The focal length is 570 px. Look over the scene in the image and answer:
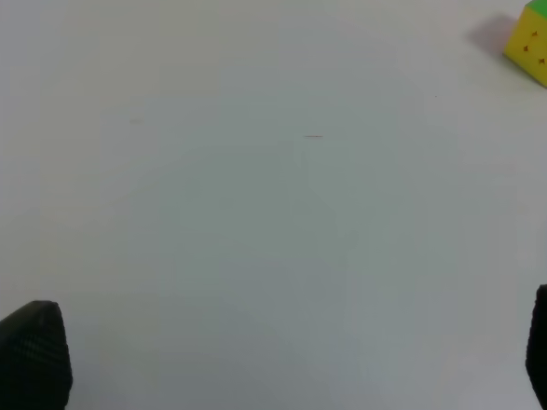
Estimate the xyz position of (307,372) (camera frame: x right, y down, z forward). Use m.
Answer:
(0.022, 0.105, 0.360)

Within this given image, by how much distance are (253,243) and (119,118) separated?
159 mm

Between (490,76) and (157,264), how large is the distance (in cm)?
32.9

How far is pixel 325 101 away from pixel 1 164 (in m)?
0.26

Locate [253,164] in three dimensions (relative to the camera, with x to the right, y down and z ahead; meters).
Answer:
(-0.015, -0.032, 0.445)

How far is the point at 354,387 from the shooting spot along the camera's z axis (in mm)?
356

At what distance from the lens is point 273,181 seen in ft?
1.43

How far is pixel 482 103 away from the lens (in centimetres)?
48.4

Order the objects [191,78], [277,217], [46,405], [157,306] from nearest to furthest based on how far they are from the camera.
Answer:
[46,405] → [157,306] → [277,217] → [191,78]

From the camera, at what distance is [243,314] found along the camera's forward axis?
379 millimetres

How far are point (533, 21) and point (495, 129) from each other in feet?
0.32

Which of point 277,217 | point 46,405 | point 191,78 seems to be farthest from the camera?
point 191,78

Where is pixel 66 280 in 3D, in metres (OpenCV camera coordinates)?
(-0.139, 0.051, 0.388)

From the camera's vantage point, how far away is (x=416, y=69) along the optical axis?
504 millimetres

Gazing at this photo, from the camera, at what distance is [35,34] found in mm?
514

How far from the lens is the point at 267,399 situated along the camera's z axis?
350mm

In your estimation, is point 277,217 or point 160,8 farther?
point 160,8

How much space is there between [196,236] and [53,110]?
0.17 m

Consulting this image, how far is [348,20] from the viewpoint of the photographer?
0.54 metres

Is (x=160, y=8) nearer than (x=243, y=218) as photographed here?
No

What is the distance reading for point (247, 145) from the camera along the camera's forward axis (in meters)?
0.45

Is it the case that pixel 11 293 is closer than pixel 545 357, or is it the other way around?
pixel 545 357

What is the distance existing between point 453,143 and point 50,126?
32.3 centimetres
